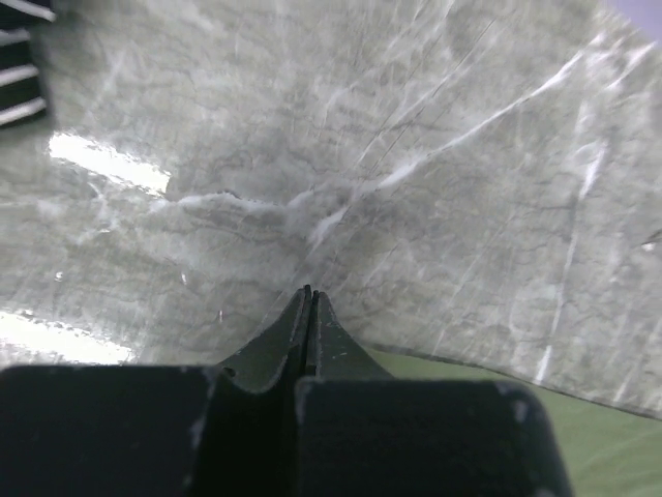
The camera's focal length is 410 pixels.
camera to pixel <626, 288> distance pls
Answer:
22.4 centimetres.
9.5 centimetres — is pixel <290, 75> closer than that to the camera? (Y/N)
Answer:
N.
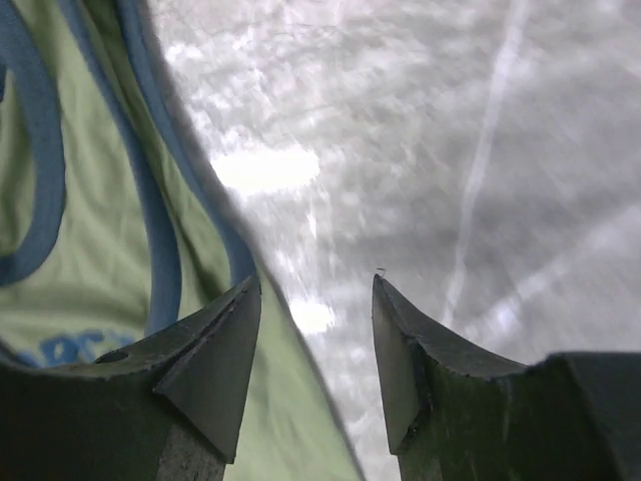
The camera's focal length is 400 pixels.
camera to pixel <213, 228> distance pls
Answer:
21.0 centimetres.
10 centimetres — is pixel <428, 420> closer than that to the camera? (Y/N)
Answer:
Y.
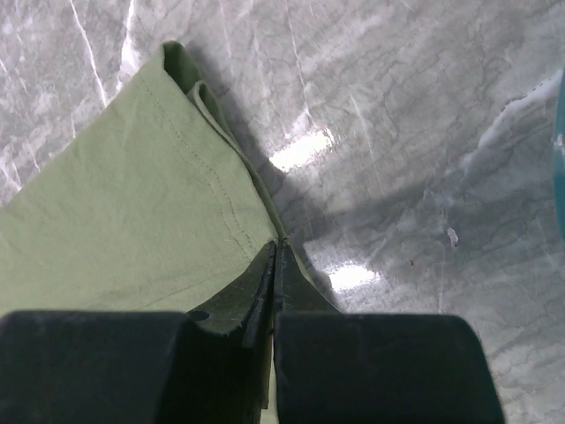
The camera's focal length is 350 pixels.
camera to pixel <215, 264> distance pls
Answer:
18.4 centimetres.
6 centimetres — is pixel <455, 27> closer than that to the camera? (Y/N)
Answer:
N.
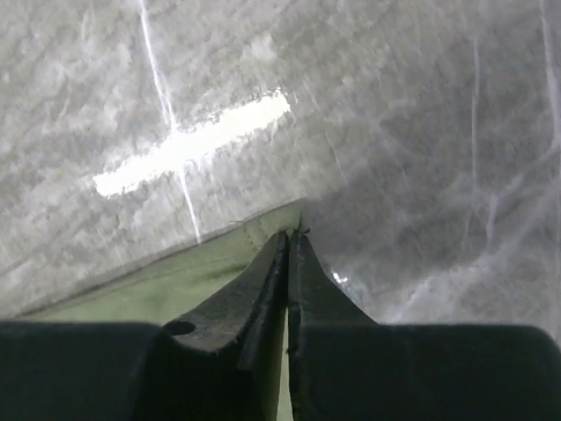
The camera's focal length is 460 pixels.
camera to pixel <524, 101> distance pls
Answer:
12.4 centimetres.
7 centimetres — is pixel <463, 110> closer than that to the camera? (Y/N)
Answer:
N.
